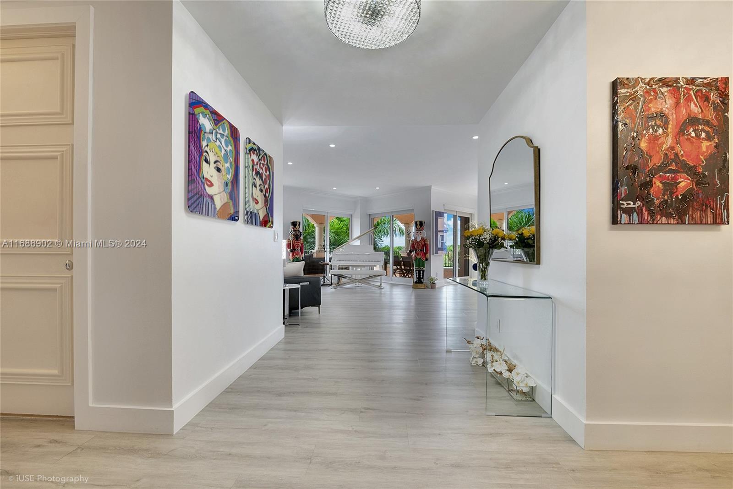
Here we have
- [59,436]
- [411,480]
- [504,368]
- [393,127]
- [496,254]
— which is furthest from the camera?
[393,127]

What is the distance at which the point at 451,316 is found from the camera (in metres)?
5.30

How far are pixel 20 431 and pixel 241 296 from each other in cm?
144

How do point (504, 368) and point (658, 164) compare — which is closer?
point (658, 164)

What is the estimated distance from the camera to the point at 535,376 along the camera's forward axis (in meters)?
2.44

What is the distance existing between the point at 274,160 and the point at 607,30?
2.96 meters

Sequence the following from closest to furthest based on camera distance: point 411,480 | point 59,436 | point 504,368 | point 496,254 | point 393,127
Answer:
point 411,480
point 59,436
point 504,368
point 496,254
point 393,127

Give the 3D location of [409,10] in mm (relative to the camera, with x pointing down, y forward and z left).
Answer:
(-1312, 1975, -243)

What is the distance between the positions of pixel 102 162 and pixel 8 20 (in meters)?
1.00

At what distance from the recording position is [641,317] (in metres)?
1.84

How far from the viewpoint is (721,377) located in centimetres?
181

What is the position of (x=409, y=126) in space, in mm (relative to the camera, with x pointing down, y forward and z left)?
(-1670, 5000, -614)

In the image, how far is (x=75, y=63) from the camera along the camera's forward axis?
2.05 m

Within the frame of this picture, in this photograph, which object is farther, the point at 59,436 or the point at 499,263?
the point at 499,263

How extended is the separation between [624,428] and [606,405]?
14cm

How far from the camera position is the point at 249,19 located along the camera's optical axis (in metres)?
2.19

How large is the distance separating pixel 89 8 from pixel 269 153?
1760 mm

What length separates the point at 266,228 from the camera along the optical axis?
3.56 metres

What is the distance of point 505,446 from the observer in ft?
6.08

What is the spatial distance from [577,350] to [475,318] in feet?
10.6

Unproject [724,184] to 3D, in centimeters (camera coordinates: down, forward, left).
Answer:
(-31, 179, -182)

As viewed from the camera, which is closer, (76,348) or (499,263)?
(76,348)

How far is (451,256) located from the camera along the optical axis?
10.1 meters
